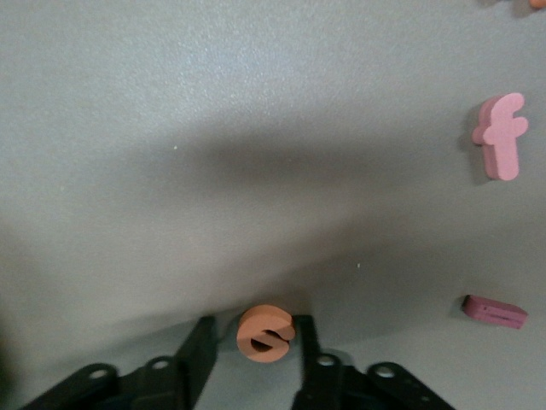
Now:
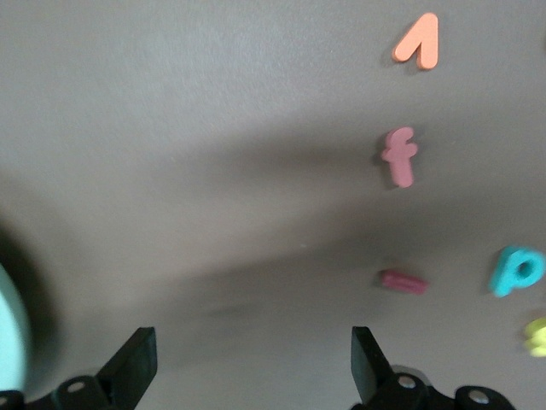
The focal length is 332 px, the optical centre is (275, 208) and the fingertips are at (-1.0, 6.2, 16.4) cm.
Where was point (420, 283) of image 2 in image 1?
[519, 313]
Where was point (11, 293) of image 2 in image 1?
out of view
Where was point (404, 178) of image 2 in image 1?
[507, 168]
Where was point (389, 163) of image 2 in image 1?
[484, 147]
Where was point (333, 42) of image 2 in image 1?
out of view
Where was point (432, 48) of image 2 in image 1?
out of view
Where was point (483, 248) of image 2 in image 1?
out of view
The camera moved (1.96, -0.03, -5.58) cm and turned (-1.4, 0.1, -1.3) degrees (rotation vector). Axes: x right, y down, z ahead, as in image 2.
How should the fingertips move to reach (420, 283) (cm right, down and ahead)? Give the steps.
In image 1: (519, 313)
Lens distortion: small
Corrected for the turn = (519, 313) rotated by (1.4, -0.1, 1.3) degrees = (514, 309)
Shift in x = 514 - 420 = 94 px
Pixels from centre = 514 - 275 = 239 px
Depth = (focal length * move right - pixels from centre * move ahead) / shift = (332 * 1.96 - 239 * (-5.58)) / 94 = (650.72 - (-1333.62)) / 94 = 1984.34 / 94 = 21.1 cm
Right of the camera = (x - centre x) * depth / focal length = (420 - 275) * 21.1 / 332 = 9.2 cm
Down from the camera = (y - centre y) * depth / focal length = (283 - 208) * 21.1 / 332 = 4.8 cm
Offset = (right, down, depth) - fingertips = (9.2, 4.8, 21.1) - (-1.0, 6.2, 16.4) = (10.2, -1.4, 4.7) cm
Between the fingers? no
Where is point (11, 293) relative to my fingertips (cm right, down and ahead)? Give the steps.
In image 1: out of view, so can't triangulate
Depth: about 18.7 cm
Right of the camera: about -15.1 cm
Down from the camera: about 4.8 cm
Offset = (right, down, depth) - fingertips = (-15.1, 4.8, 18.7) - (-1.0, 6.2, 16.4) = (-14.1, -1.4, 2.3) cm
Between the fingers? no
